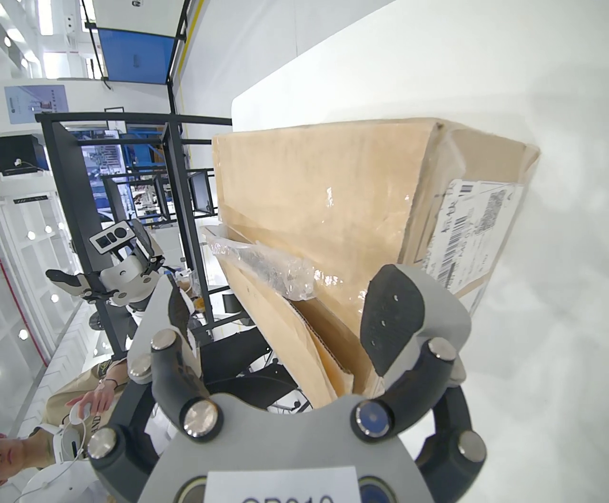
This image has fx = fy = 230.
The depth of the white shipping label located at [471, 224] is 13 cm.
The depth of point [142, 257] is 33 cm.
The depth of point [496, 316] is 21 cm.
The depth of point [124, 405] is 7 cm.
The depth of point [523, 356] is 19 cm.
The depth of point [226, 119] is 80 cm.
